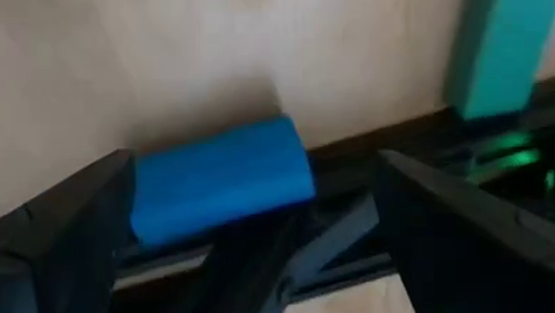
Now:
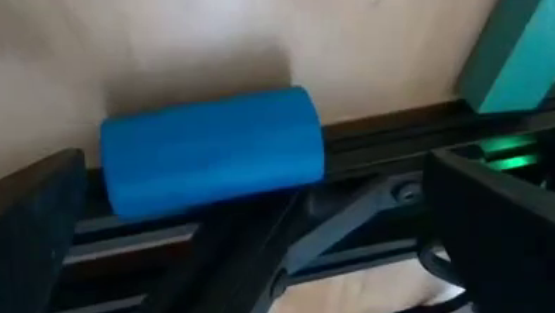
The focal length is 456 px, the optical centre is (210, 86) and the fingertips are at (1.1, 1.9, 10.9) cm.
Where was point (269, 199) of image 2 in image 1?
[271, 217]
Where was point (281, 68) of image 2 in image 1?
[269, 98]
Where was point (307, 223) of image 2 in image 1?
[305, 237]
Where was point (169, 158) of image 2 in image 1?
[177, 190]
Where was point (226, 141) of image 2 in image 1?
[221, 170]
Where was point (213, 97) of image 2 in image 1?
[212, 131]
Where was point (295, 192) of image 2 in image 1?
[292, 209]
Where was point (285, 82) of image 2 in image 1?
[274, 110]
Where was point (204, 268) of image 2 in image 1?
[217, 282]
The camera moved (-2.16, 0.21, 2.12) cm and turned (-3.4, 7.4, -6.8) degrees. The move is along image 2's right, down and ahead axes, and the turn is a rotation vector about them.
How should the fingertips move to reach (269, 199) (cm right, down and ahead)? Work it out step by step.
Match in image 1: (271, 217)
Lens distortion: small
Corrected for the turn = (271, 217) rotated by (3.4, -7.4, 6.8) degrees = (197, 190)
Parallax in x = 197 - 269 = -72 px
Pixels from centre = 197 - 210 = -13 px
Depth = (focal length * move right - pixels from centre * move ahead) / parallax = (456 * (-2.16) - (-13) * 2.12) / (-72) = (-984.96 - (-27.56)) / (-72) = -957.4 / (-72) = 13.3 cm
Right of the camera = (x - centre x) * depth / focal length = (269 - 210) * 13.3 / 456 = 1.7 cm
Down from the camera = (y - centre y) * depth / focal length = (199 - 86) * 13.3 / 456 = 3.3 cm
From the fingertips = (right, down, depth) - fingertips = (1.7, 3.3, 13.3) - (1.1, 1.9, 10.9) = (0.6, 1.4, 2.4) cm
Would the fingertips close on that exact spot? no
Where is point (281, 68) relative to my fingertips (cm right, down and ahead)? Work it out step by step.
Match in image 1: (269, 98)
Lens distortion: small
Corrected for the turn = (269, 98) rotated by (3.4, -7.4, 6.8) degrees = (210, 74)
Parallax in x = 210 - 281 = -71 px
Pixels from centre = 210 - 210 = 0 px
Depth = (focal length * move right - pixels from centre * move ahead) / parallax = (456 * (-2.16) - 0 * 2.12) / (-71) = (-984.96 - 0) / (-71) = -984.96 / (-71) = 13.9 cm
Right of the camera = (x - centre x) * depth / focal length = (281 - 210) * 13.9 / 456 = 2.2 cm
Down from the camera = (y - centre y) * depth / focal length = (68 - 86) * 13.9 / 456 = -0.5 cm
From the fingertips = (right, down, depth) - fingertips = (2.2, -0.5, 13.9) - (1.1, 1.9, 10.9) = (1.1, -2.4, 3.0) cm
Would the fingertips close on that exact spot? no
